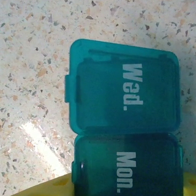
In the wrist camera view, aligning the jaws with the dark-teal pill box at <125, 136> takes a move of 0.2 cm to the left and 2.9 cm up.
